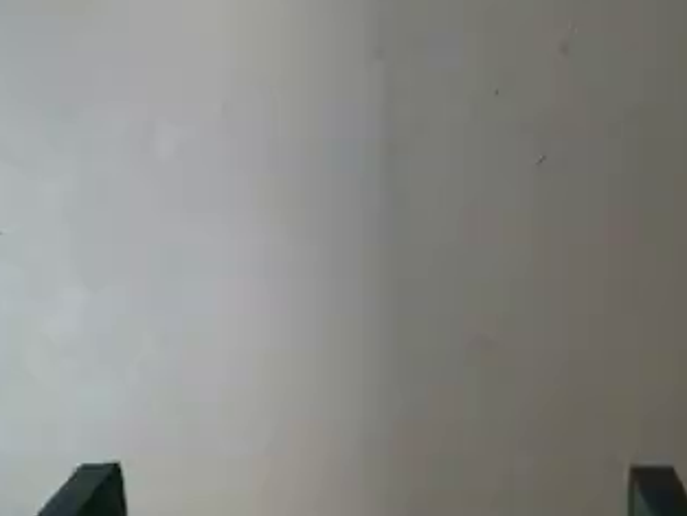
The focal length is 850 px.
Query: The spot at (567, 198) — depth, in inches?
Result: 22.2 in
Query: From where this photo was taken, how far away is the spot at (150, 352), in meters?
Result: 0.652 m
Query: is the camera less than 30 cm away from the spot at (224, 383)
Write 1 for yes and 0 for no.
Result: 0
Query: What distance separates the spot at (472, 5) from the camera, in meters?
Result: 0.547 m
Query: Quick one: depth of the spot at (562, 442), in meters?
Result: 0.602 m
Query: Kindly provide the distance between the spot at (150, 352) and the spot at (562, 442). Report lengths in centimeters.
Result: 30.6 cm
